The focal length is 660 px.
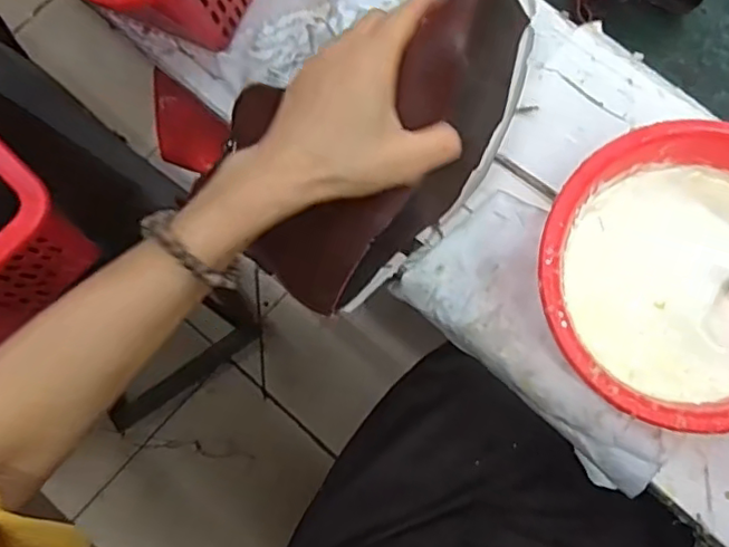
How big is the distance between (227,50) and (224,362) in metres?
0.840

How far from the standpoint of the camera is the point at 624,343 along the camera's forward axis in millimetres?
407

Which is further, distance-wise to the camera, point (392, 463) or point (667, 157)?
point (392, 463)

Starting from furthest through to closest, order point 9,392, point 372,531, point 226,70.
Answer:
1. point 226,70
2. point 372,531
3. point 9,392

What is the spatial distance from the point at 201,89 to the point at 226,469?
0.887 m

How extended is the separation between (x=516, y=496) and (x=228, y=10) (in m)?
0.427

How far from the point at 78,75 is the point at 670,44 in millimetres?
1405

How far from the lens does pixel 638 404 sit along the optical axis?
1.192 feet

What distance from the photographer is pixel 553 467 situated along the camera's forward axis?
50.5cm

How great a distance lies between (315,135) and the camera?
1.251 ft

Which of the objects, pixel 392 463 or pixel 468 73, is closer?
pixel 468 73

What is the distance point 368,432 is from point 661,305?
259mm

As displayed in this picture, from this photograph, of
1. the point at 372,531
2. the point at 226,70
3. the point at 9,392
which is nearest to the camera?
the point at 9,392

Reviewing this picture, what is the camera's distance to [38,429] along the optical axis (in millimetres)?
379

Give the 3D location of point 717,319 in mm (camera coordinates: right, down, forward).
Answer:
(234, 31, 396)

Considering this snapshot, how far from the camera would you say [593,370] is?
375 millimetres

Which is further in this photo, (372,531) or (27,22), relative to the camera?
(27,22)

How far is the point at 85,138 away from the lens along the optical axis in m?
0.751

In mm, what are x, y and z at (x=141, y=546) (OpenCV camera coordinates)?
(-383, 496, 1293)

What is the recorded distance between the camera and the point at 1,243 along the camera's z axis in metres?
0.500

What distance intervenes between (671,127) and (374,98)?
188 mm

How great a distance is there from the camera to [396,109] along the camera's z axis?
1.292 ft

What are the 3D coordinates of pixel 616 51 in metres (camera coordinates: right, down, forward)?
(0.198, -0.172, 0.483)
